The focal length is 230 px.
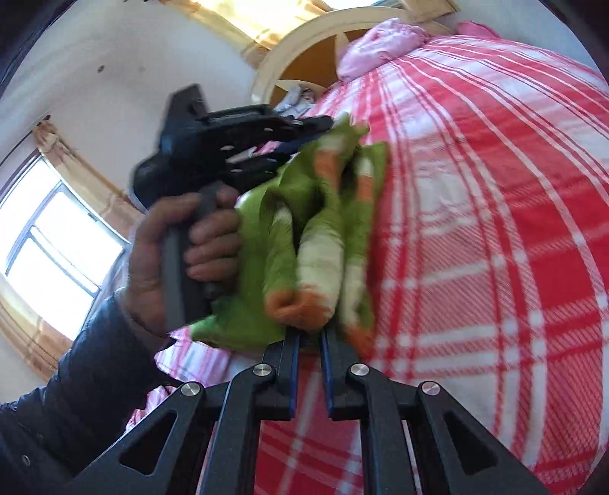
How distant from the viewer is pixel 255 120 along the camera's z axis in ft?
0.435

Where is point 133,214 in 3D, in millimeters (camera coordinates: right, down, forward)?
(-1263, -344, 1334)

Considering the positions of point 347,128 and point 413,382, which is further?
point 347,128

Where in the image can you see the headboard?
(305, 42)

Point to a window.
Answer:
(50, 236)

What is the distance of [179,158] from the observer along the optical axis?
0.412 feet

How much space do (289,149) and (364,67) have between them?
1125 mm

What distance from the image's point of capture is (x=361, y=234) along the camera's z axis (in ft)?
0.466

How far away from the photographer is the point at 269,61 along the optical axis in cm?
121.1

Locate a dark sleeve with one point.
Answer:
(88, 366)

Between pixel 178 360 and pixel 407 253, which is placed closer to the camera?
pixel 407 253

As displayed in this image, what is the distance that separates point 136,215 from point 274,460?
5.913 feet

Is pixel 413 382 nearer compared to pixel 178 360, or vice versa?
pixel 413 382

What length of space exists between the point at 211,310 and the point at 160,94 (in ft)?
8.488

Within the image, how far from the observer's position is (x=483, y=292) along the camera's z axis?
0.087 m

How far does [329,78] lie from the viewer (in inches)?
49.35

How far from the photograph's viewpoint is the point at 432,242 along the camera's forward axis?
0.426ft

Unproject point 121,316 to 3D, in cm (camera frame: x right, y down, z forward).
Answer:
(-16.2, 4.8, 15.4)

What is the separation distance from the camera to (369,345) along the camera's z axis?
0.115 metres

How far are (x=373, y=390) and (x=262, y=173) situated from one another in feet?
0.612
